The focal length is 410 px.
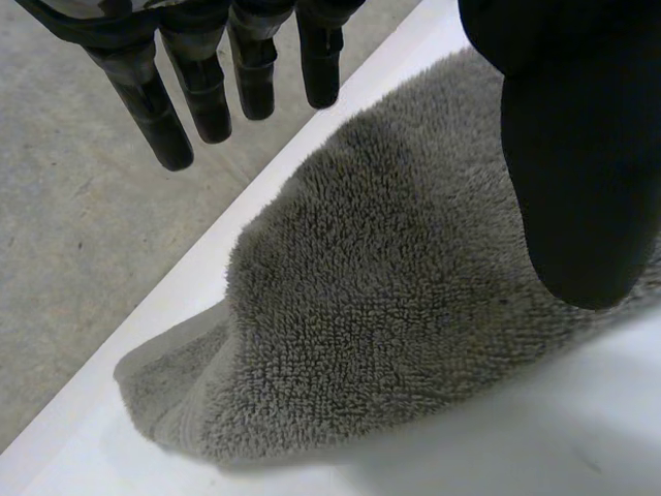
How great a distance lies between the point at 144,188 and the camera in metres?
0.518

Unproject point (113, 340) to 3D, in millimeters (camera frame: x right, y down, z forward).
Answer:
(-262, 107, 483)

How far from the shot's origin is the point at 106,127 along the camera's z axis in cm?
48.9

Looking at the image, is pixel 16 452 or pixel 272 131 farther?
pixel 272 131

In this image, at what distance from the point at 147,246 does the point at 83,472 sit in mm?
295

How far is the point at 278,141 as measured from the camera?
2.001ft

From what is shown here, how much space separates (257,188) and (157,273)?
17.4cm

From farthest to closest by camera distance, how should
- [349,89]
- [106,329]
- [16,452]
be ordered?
[349,89]
[106,329]
[16,452]

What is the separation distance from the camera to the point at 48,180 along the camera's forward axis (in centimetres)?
46.2

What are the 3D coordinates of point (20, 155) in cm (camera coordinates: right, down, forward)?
(-34.6, -10.7, 44.7)

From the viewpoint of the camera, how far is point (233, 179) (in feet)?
1.901

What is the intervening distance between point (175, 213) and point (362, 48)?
0.411 m

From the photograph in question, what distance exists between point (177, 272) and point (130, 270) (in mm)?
64

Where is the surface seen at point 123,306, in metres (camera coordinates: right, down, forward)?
(-0.267, 0.070, 0.517)

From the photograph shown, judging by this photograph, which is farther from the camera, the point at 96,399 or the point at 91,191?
the point at 91,191

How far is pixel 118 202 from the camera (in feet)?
1.651

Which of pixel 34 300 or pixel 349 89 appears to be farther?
pixel 349 89

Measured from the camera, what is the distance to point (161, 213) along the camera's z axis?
0.532 m

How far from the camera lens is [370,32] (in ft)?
2.230

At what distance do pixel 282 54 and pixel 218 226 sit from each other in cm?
28.0

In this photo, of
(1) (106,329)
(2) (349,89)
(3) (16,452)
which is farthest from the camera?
(2) (349,89)

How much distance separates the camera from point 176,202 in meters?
0.540

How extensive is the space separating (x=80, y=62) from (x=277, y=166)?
25.8cm
